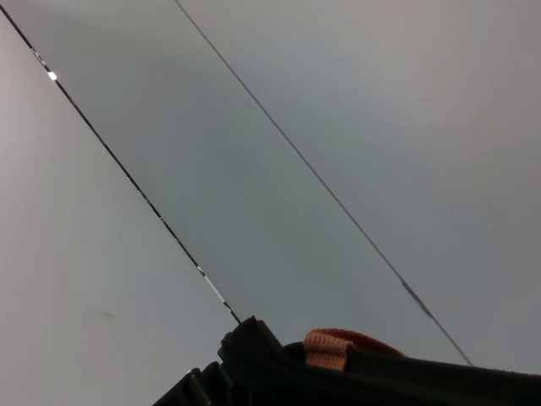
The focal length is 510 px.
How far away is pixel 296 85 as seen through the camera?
1.785 ft

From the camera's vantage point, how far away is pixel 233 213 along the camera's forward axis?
0.751 metres

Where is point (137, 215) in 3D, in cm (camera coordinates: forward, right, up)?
(91.5, -24.7, -2.0)

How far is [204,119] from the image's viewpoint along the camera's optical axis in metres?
0.690

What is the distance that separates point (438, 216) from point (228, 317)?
20.00 inches

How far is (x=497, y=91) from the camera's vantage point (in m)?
0.397

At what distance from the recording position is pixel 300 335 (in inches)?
30.86

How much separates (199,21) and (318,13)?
183 millimetres

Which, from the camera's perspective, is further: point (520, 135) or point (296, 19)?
point (296, 19)

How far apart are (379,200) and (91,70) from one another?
560 millimetres

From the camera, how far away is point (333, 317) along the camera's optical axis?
0.697 m

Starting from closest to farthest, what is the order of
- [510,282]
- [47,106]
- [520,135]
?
[520,135] → [510,282] → [47,106]

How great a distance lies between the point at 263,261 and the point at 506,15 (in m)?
0.484

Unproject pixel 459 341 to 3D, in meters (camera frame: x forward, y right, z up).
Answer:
(0.553, 0.196, -0.147)

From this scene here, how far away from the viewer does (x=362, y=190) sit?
1.800 feet

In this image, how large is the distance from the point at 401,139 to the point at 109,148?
628mm

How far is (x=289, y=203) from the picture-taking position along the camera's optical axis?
25.52 inches

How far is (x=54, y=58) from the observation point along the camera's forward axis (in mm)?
927

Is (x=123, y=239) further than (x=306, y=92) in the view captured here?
Yes

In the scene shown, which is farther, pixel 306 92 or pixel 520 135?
pixel 306 92

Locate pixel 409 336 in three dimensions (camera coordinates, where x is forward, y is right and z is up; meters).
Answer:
(0.606, 0.157, -0.155)

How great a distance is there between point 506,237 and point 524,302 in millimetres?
68

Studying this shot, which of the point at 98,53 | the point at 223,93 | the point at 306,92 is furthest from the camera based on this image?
the point at 98,53
